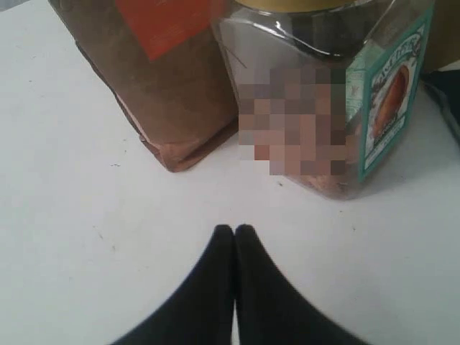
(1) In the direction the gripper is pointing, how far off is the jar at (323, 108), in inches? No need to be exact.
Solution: ~3 inches
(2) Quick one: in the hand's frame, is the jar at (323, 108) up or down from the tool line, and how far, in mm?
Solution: up by 32 millimeters
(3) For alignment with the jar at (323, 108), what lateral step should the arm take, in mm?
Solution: right by 46 millimeters
